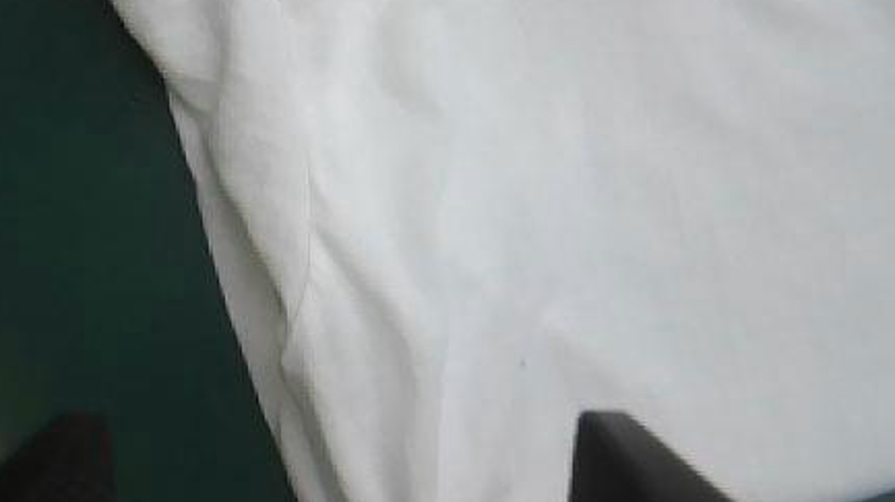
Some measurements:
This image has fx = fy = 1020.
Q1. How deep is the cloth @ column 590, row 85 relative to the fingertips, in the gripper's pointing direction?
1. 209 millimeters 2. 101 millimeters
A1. 1

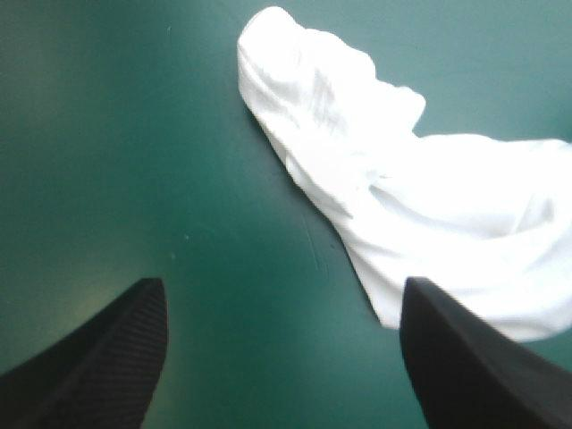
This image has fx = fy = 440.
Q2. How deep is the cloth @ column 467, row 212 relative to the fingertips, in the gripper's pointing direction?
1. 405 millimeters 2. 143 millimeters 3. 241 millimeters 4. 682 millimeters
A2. 2

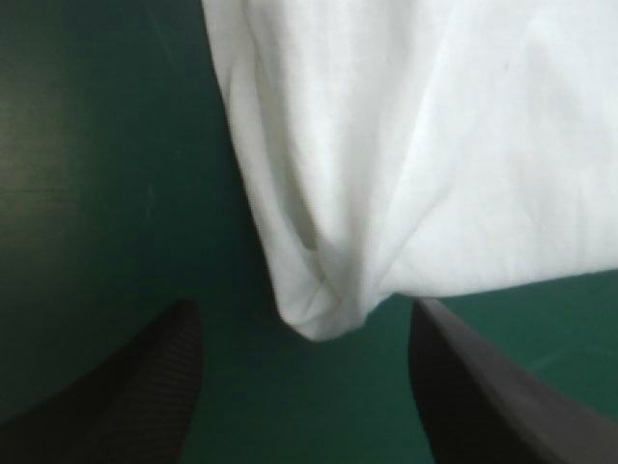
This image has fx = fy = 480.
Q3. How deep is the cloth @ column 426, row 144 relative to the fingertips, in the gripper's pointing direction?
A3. 14 millimeters.

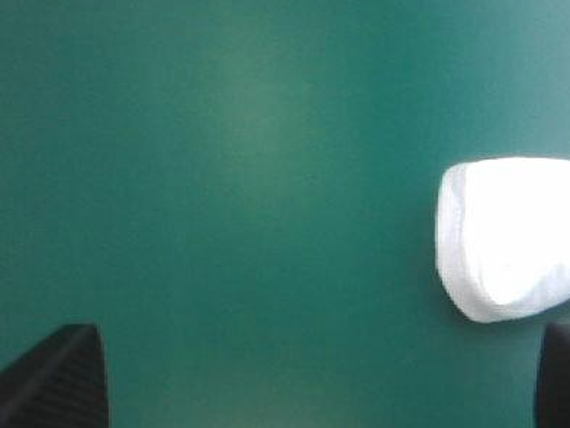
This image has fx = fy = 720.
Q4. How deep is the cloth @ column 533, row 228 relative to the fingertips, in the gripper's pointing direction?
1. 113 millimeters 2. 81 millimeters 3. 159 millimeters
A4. 1

